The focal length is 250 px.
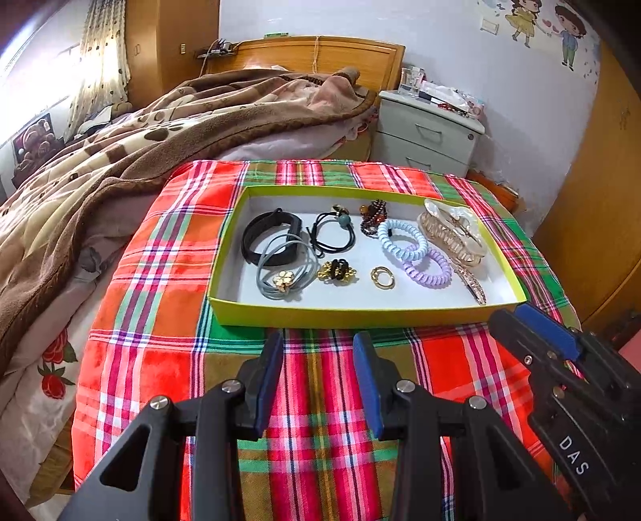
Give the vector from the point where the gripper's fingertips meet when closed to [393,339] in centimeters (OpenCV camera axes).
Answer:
(5.8, 1.3, 4.6)

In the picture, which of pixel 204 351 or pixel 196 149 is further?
pixel 196 149

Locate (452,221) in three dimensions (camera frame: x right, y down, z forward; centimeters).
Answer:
(15.2, -6.0, 24.3)

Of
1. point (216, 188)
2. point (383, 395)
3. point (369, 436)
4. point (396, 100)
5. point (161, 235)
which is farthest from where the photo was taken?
point (396, 100)

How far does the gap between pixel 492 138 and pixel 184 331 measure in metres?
1.426

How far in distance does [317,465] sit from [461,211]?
274 mm

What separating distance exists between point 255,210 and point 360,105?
68.3 centimetres

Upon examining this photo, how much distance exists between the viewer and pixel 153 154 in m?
0.357

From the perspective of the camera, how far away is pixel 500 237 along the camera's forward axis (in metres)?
0.282

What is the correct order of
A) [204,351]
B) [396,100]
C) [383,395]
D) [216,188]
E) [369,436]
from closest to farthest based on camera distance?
[383,395] → [369,436] → [204,351] → [216,188] → [396,100]

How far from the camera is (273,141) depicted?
1.617 ft

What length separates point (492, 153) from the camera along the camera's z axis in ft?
2.703

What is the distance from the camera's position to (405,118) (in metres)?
0.712

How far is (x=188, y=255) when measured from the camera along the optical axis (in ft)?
0.707

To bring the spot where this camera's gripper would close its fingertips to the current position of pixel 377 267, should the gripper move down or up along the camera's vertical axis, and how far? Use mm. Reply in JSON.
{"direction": "up", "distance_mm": 43}

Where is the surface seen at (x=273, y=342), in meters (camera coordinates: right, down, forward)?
(-0.020, 0.030, 0.108)

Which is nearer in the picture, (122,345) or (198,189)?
(122,345)

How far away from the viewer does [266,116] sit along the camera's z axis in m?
0.510

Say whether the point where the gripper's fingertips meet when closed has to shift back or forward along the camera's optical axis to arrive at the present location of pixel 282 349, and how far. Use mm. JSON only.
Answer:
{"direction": "back", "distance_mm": 21}

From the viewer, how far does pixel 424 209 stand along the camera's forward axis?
0.887 ft

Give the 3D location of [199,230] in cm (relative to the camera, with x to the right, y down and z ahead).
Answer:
(-12.5, -4.8, 24.0)

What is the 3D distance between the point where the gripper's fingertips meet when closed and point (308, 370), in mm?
40

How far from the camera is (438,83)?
85.0 centimetres

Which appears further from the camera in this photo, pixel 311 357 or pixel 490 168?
pixel 490 168

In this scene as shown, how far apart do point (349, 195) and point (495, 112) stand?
1.238m

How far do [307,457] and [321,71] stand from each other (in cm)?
150.8

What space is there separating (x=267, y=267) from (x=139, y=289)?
125 millimetres
